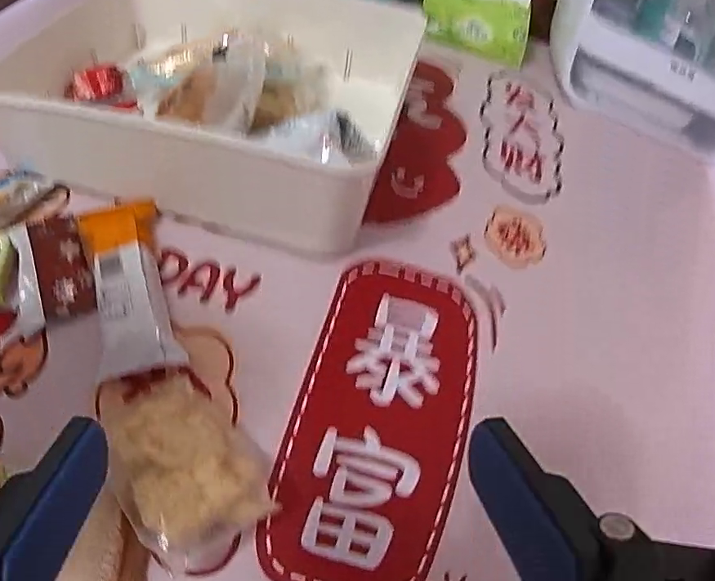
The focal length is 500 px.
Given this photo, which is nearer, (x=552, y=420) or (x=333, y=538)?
(x=333, y=538)

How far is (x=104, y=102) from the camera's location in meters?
0.369

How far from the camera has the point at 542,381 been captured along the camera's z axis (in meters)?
0.291

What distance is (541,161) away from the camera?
0.422 metres

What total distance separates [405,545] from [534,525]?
164 millimetres

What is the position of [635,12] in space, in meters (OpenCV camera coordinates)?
(0.297, -0.278, 0.398)

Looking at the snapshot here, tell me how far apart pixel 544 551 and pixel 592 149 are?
1.522 feet

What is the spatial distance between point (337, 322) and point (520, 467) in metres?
0.206

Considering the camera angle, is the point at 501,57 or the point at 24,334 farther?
the point at 501,57

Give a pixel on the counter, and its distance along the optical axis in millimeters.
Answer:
(654, 376), 305 millimeters

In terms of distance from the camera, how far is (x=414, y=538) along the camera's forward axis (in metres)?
0.228

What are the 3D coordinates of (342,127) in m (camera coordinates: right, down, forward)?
(-0.008, -0.107, 0.316)

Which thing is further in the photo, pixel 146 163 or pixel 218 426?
pixel 146 163

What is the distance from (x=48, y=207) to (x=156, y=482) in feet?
0.770

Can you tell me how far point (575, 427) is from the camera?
276mm

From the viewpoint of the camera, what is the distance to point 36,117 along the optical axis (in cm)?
26.6

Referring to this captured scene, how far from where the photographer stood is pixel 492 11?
0.493 meters

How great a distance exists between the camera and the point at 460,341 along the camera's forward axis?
300 millimetres
